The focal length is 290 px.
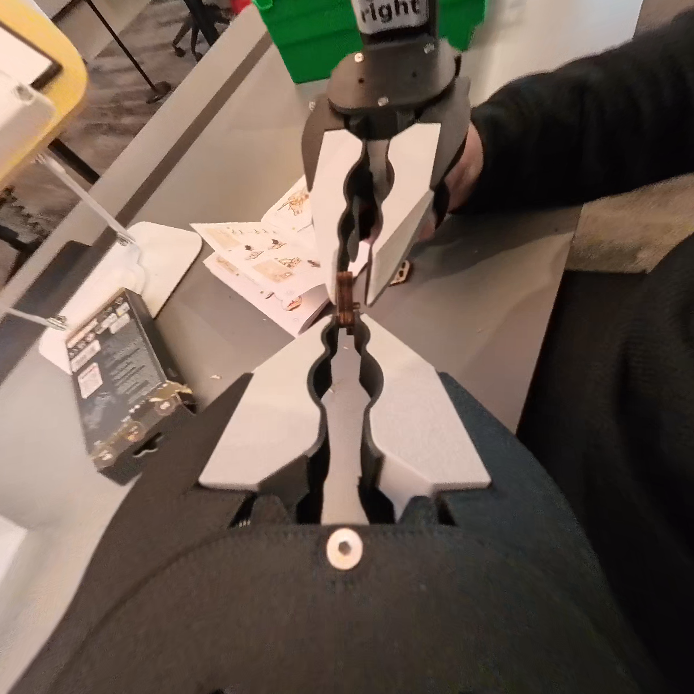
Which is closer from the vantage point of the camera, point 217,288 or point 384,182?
point 384,182

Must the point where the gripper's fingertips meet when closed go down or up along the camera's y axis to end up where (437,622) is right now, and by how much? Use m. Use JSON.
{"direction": "down", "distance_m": 0.055}

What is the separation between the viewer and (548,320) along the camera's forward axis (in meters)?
0.225

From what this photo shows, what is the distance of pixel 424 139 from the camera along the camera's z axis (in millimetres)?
152

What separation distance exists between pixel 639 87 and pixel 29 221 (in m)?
1.810

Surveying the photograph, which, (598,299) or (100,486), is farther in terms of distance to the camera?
(100,486)

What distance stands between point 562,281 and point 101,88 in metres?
4.475

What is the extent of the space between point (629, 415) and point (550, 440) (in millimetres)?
71

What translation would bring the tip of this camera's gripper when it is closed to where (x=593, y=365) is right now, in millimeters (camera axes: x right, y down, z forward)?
(129, 25, 0)

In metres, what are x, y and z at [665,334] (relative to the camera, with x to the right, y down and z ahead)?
(0.140, -0.005, 0.128)

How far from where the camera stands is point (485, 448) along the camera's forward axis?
0.232ft

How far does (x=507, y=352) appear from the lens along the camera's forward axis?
22.5cm

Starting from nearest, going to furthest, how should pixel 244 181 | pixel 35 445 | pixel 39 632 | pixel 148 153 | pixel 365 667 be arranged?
pixel 365 667 → pixel 39 632 → pixel 35 445 → pixel 244 181 → pixel 148 153

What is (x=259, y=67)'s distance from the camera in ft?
1.757

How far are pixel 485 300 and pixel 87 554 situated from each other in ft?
1.345

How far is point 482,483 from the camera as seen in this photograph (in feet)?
0.207

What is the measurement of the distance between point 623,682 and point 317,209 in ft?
0.573

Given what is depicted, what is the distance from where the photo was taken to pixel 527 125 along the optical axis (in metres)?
0.209

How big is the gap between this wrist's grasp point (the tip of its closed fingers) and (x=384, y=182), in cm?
10.2

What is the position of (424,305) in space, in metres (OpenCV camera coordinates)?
(0.069, -0.037, 0.260)

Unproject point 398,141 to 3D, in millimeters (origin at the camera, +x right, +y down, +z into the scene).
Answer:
(28, -110, 155)

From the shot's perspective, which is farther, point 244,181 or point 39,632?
point 244,181

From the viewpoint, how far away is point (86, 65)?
334.1cm

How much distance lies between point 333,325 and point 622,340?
0.480ft

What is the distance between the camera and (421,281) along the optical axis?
26.9 cm

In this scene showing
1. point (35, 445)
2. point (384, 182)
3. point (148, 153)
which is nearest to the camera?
point (384, 182)

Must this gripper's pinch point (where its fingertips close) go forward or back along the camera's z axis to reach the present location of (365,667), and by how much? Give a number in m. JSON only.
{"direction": "back", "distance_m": 0.114}
